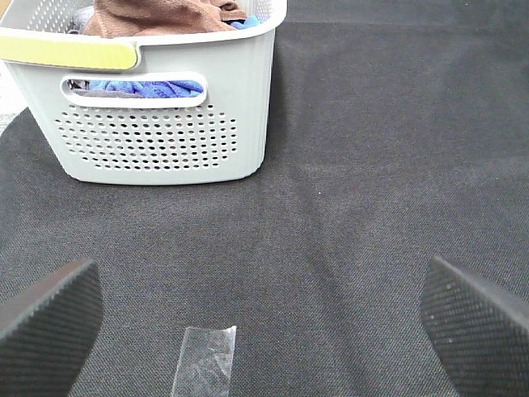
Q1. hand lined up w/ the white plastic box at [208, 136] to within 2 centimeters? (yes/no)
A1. no

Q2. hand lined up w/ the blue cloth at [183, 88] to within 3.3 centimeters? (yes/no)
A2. no

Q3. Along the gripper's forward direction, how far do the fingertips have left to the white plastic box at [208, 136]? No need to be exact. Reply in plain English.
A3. Only counting the approach direction, the white plastic box at [208, 136] is forward of the fingertip plane by 30 centimeters.

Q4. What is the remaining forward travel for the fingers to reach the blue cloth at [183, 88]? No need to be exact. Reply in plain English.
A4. Looking down the gripper's axis, the fingertips are behind the blue cloth at [183, 88] by 31 centimeters.

